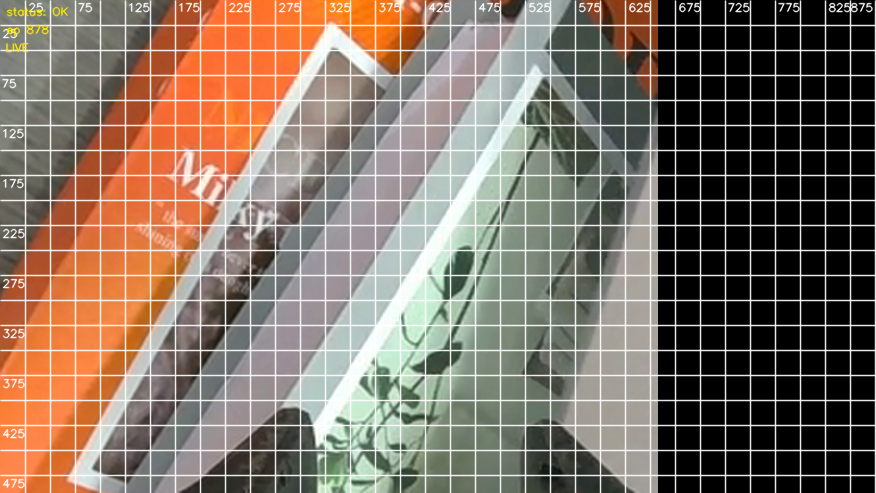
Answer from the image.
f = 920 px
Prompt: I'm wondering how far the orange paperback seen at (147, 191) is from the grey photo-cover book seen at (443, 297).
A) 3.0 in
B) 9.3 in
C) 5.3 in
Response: A

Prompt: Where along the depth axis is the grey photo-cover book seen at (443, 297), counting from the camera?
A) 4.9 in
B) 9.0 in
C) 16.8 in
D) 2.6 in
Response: B

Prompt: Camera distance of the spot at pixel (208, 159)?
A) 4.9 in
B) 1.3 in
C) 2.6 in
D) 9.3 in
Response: D

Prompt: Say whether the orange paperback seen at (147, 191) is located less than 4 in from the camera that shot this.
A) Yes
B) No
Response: B

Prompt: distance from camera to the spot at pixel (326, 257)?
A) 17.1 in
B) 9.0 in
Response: B

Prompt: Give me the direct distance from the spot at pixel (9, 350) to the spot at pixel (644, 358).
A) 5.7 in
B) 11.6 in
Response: A

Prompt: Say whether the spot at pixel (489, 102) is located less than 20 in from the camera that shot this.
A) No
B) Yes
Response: B

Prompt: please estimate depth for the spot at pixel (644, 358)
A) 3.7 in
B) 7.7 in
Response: B

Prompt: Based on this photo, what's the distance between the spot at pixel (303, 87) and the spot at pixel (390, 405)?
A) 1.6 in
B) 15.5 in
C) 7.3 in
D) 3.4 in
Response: D

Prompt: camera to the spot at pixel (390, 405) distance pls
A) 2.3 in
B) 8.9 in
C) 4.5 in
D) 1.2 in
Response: B

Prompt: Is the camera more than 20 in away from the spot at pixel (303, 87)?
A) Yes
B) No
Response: B

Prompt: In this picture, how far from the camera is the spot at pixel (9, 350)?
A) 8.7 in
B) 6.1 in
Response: A

